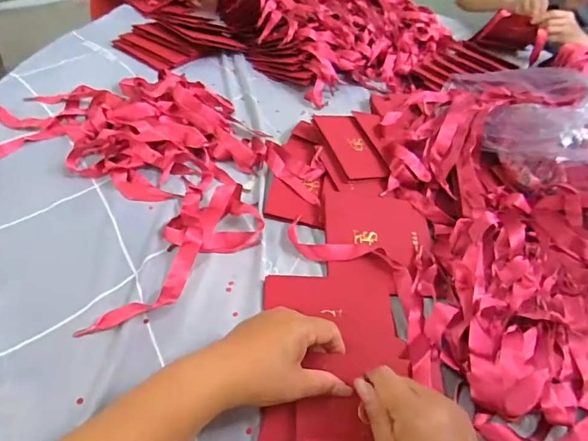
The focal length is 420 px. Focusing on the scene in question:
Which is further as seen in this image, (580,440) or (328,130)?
(328,130)

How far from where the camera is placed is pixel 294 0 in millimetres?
864

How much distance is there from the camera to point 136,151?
0.557 metres

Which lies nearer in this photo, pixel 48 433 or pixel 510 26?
pixel 48 433

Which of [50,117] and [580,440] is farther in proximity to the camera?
[50,117]

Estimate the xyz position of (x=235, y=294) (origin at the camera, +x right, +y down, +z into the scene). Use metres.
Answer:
(-0.065, 0.081, 0.464)

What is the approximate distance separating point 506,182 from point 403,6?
0.646 metres

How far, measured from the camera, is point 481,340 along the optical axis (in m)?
0.442

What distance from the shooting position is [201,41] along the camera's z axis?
2.667 feet

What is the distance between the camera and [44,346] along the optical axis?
387 mm

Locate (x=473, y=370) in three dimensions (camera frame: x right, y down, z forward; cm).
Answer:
(17.5, 14.5, 42.0)

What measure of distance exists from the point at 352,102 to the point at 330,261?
417 millimetres

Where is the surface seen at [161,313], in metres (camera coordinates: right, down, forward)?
(-0.136, 0.095, 0.430)

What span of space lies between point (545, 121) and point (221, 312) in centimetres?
50.0

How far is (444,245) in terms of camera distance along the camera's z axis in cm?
53.9

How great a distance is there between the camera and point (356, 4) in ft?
3.082

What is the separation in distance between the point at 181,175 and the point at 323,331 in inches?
12.46

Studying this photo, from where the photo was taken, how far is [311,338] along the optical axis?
0.363 meters

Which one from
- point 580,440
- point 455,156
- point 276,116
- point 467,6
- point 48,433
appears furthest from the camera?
point 467,6

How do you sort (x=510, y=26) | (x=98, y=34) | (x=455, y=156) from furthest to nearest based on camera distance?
(x=510, y=26) → (x=98, y=34) → (x=455, y=156)

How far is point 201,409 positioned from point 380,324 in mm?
213

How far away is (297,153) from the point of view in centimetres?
61.7

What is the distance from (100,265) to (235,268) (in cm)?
14.9
